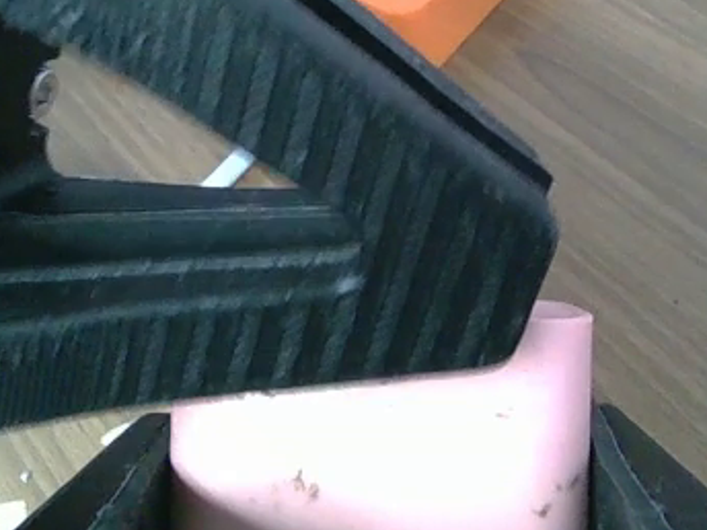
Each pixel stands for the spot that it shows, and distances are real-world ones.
[INFO] point-to-point distance point (436, 103)–point (625, 436): 0.040 meters
[INFO] 3D dist point (44, 452) to point (48, 303): 0.177 meters
[INFO] measured depth of point (625, 436): 0.085 meters
[INFO] depth to point (453, 315): 0.068 meters
